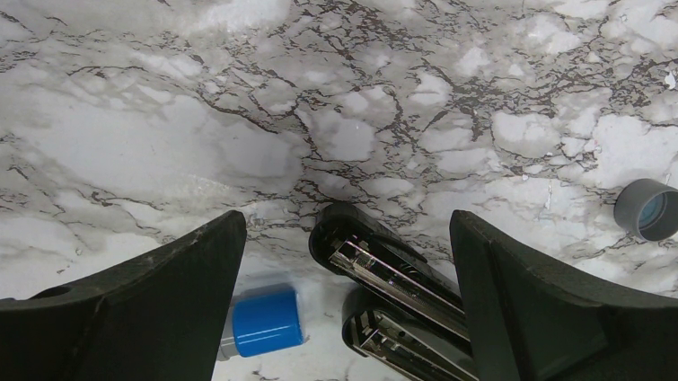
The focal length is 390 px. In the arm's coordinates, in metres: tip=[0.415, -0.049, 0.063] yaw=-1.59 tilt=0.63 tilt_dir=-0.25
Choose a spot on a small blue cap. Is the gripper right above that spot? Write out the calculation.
Small blue cap: at (265, 314)
Spot straight below the gripper: (337, 183)
Error right in the picture ≈ -0.038 m
Error up in the picture ≈ -0.060 m
Picture right, in the arm's axes = (cos(yaw), sin(yaw)) = (cos(-1.59), sin(-1.59)) = (-0.019, -1.000)
Picture up, in the arm's axes = (-sin(yaw), cos(yaw)) = (1.000, -0.019)
Move = error right * picture right + error up * picture up = -0.038 * (-0.019, -1.000) + (-0.060) * (1.000, -0.019) = (-0.059, 0.039) m
Goal = tip + move = (0.415, -0.049) + (-0.059, 0.039) = (0.356, -0.010) m
Distance to move = sqrt((-0.059)^2 + 0.039^2) = 0.071 m
Lined up (within 0.02 m)? 0.071 >= 0.02, so no
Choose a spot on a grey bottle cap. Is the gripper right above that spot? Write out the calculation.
Grey bottle cap: at (651, 208)
Spot straight below the gripper: (337, 183)
Error right in the picture ≈ 0.182 m
Error up in the picture ≈ -0.024 m
Picture right, in the arm's axes = (cos(yaw), sin(yaw)) = (cos(-1.59), sin(-1.59)) = (-0.019, -1.000)
Picture up, in the arm's axes = (-sin(yaw), cos(yaw)) = (1.000, -0.019)
Move = error right * picture right + error up * picture up = 0.182 * (-0.019, -1.000) + (-0.024) * (1.000, -0.019) = (-0.027, -0.182) m
Goal = tip + move = (0.415, -0.049) + (-0.027, -0.182) = (0.388, -0.231) m
Distance to move = sqrt((-0.027)^2 + (-0.182)^2) = 0.184 m
Lined up (within 0.02 m)? 0.184 >= 0.02, so no
